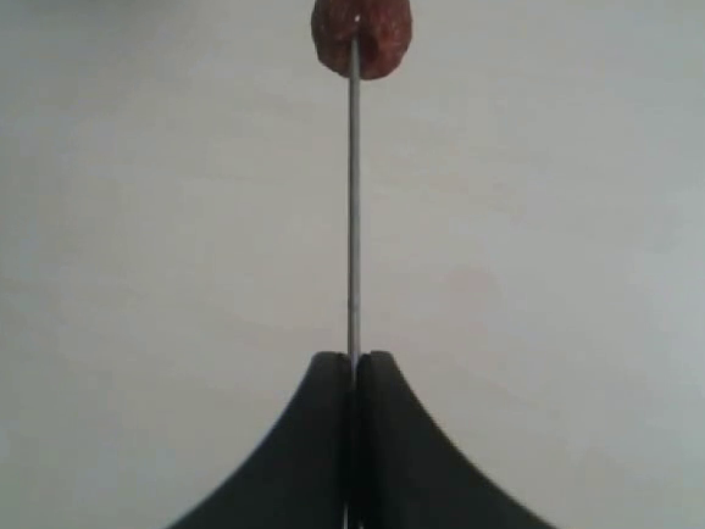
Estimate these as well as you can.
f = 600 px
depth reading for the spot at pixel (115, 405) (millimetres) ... 237
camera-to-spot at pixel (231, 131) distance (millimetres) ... 223
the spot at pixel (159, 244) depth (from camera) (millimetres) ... 228
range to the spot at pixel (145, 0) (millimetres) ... 215
